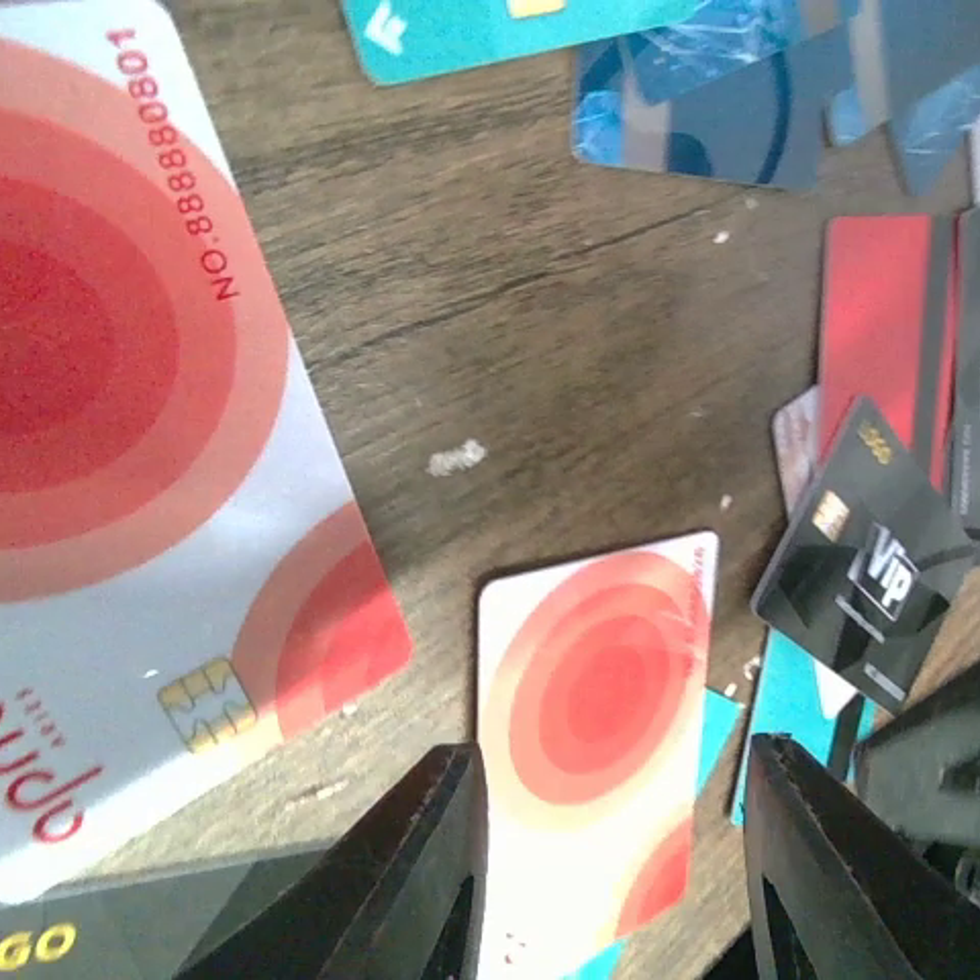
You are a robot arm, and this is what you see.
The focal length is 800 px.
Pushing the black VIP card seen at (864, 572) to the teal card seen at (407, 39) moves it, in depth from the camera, closer
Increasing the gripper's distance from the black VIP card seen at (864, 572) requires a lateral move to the left.
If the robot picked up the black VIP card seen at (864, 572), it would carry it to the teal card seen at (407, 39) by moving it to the left in the frame.
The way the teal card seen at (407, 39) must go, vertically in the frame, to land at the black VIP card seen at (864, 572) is down.
